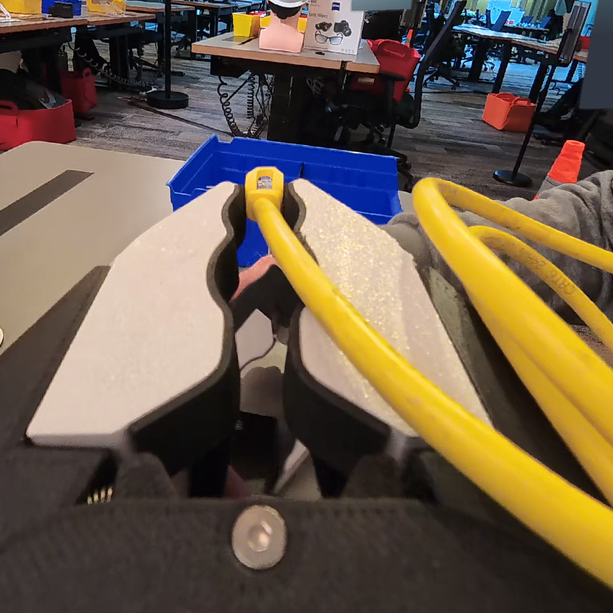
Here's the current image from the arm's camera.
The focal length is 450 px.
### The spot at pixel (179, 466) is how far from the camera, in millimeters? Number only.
77

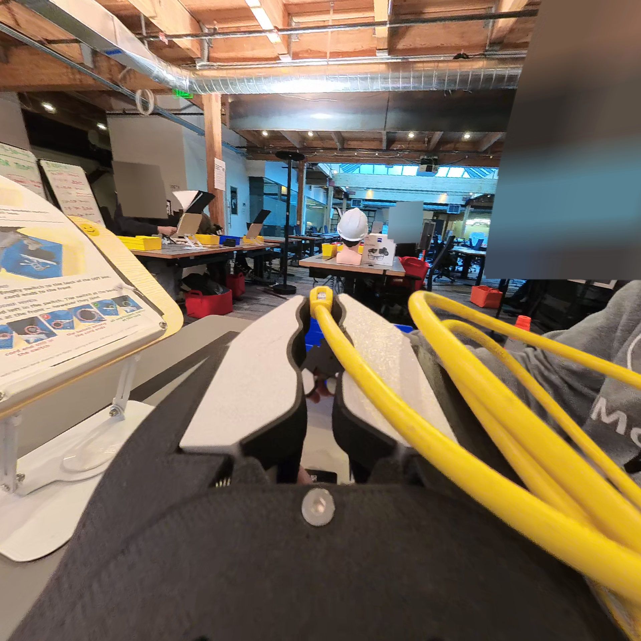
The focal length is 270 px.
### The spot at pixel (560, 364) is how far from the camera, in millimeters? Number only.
391

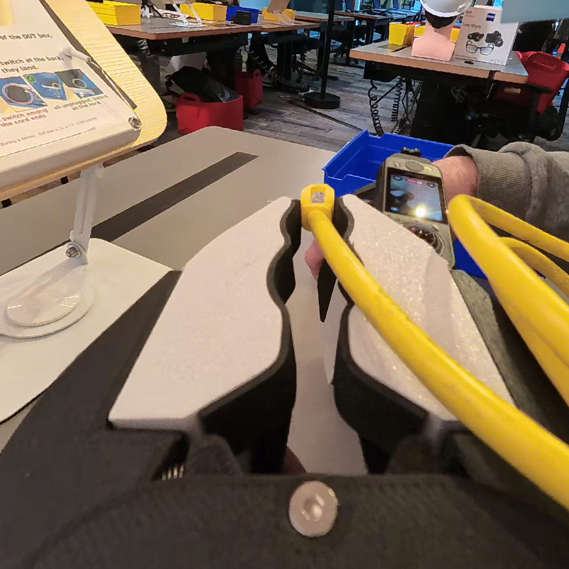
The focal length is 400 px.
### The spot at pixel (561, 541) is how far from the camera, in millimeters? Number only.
48

